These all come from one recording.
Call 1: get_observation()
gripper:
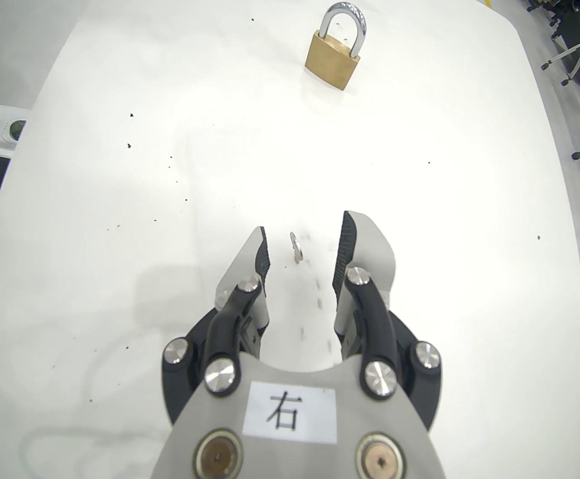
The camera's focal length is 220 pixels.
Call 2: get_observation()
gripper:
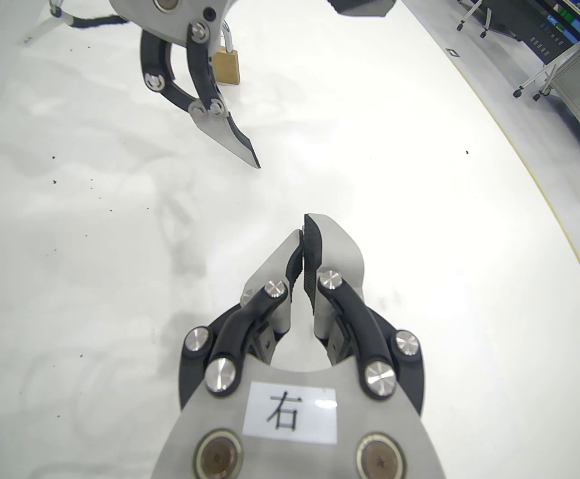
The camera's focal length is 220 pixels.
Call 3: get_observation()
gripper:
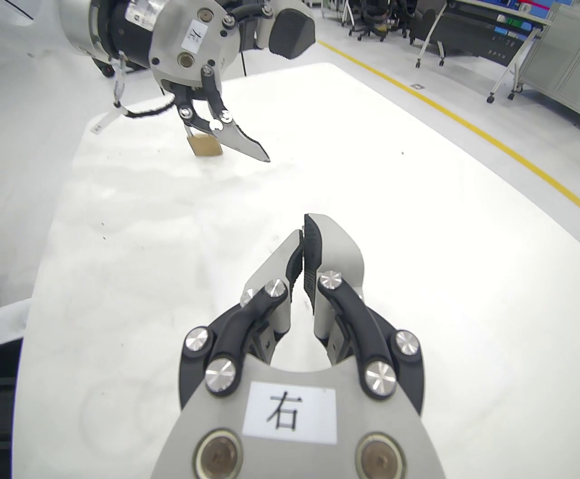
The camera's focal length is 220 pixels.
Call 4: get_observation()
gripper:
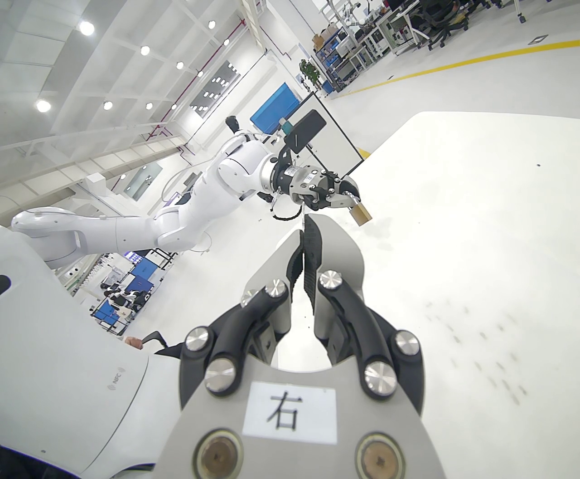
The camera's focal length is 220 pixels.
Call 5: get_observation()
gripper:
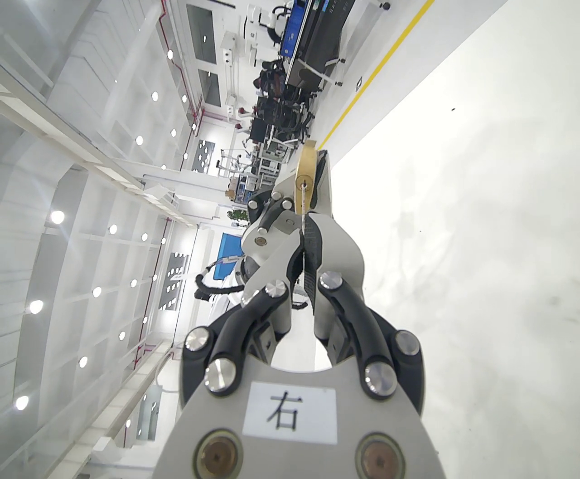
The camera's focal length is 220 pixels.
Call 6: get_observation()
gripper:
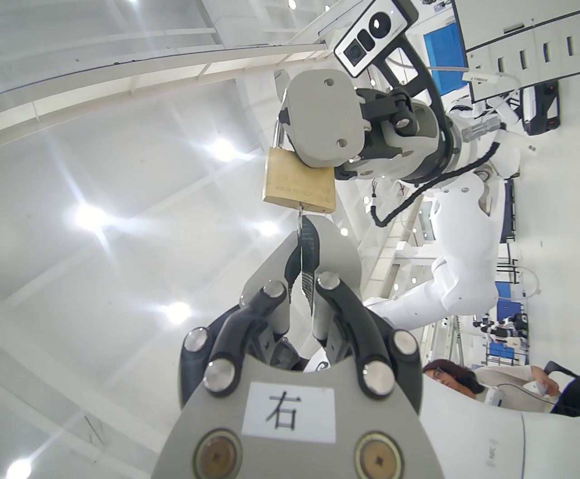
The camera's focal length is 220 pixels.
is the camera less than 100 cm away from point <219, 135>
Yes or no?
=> No.
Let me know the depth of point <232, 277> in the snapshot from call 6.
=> It's about 342.7 cm away.
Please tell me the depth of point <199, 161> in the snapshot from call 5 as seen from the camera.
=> About 656.4 cm.
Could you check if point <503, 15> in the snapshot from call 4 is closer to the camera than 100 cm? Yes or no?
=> No.
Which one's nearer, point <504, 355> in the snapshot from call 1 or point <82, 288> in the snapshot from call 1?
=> Pretty sure it's point <82, 288> in the snapshot from call 1.
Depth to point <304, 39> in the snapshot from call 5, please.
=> The camera is 255.0 cm from point <304, 39> in the snapshot from call 5.
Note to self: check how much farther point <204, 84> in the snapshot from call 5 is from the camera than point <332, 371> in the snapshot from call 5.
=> 634.9 cm behind.
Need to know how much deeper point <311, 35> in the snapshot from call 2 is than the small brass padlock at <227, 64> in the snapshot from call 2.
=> 7.3 cm.
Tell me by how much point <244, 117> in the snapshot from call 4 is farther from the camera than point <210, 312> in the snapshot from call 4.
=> Just about 335.0 cm.
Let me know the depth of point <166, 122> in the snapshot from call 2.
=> Its depth is about 19.8 cm.
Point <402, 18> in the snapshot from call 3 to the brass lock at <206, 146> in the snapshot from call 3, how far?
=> Looks like 500.5 cm.
